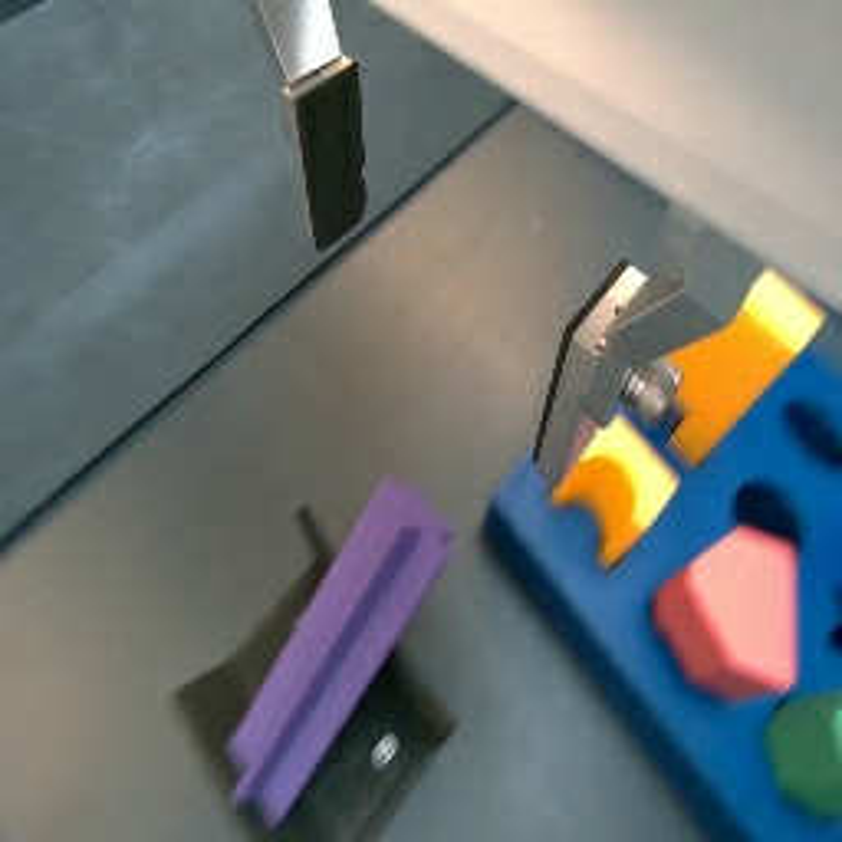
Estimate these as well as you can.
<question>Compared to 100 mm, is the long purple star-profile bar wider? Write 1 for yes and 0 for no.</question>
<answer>0</answer>
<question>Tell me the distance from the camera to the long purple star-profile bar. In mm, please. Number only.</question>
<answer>235</answer>
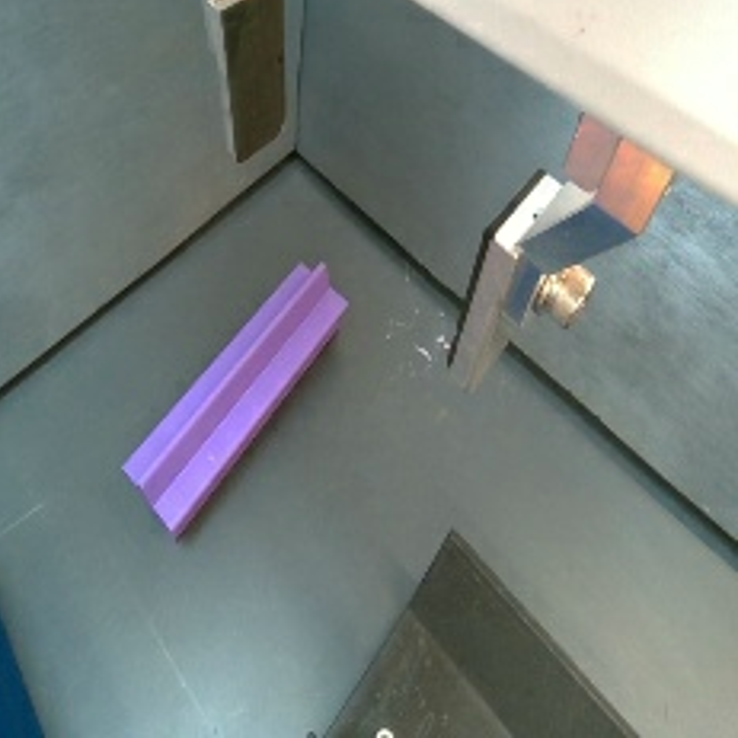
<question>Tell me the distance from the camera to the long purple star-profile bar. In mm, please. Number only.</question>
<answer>273</answer>
